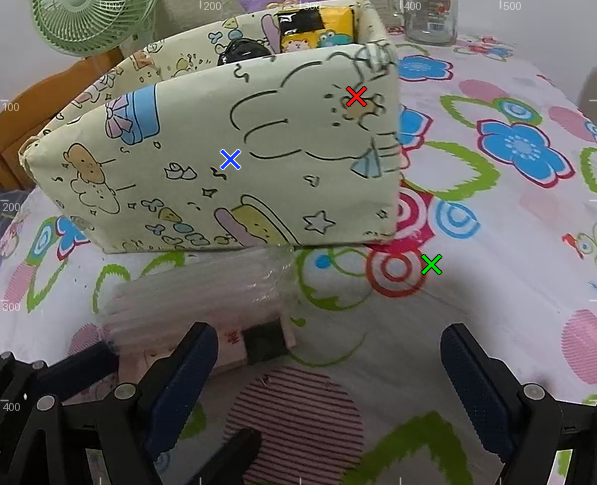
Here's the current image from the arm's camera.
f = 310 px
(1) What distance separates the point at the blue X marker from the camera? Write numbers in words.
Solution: Four inches
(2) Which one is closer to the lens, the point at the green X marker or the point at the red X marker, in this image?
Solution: The point at the red X marker
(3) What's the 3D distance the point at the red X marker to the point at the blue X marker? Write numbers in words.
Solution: Two inches
